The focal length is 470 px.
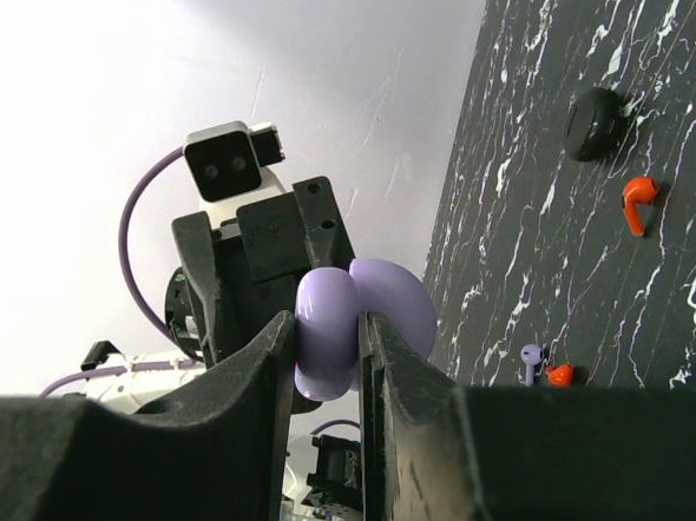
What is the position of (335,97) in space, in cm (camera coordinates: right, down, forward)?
(-1.9, -26.1, 74.4)

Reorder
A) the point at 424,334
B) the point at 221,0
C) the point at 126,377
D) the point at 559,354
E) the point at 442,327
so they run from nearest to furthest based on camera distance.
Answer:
1. the point at 424,334
2. the point at 559,354
3. the point at 126,377
4. the point at 442,327
5. the point at 221,0

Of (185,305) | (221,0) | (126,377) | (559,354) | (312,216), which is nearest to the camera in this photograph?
(312,216)

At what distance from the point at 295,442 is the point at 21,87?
0.68 metres

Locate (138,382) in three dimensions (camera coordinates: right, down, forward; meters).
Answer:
(-0.194, 0.113, 0.428)

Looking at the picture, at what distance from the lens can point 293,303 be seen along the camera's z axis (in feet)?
0.87

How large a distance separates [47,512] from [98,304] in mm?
904

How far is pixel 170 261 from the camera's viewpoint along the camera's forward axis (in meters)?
0.80

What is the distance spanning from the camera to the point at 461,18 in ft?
2.35

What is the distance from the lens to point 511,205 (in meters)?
0.46

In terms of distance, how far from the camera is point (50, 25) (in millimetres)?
707

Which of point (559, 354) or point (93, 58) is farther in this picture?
point (93, 58)

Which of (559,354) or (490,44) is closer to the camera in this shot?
(559,354)

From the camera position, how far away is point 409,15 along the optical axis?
0.71 m

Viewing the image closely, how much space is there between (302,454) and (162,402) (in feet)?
1.71

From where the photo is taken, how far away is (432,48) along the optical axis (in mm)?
726

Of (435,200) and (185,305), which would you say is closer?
(185,305)

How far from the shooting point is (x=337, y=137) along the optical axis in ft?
2.49

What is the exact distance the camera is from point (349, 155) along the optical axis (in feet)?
2.52

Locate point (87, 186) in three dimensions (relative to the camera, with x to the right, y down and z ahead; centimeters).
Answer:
(-43.0, -12.2, 76.9)

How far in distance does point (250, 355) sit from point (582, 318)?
268 mm

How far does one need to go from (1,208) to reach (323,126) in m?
0.55
